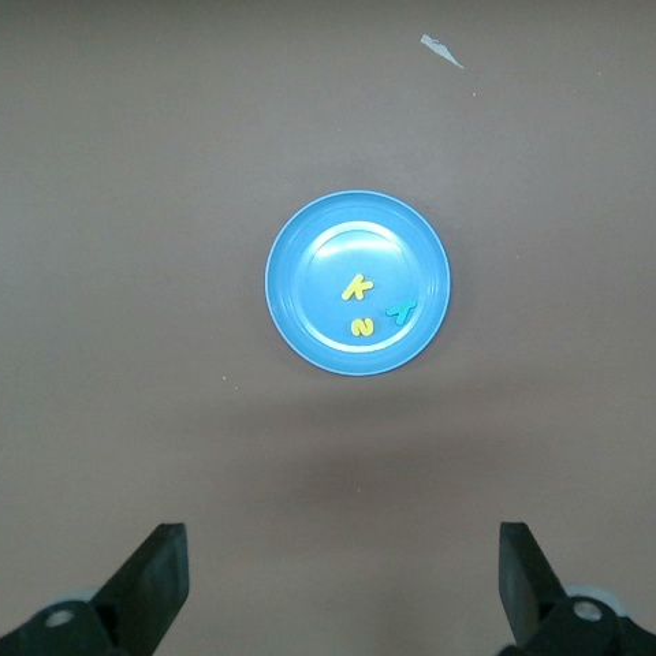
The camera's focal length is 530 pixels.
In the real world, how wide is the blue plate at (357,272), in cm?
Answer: 20 cm wide.
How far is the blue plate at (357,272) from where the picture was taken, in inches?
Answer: It's about 23 in away.
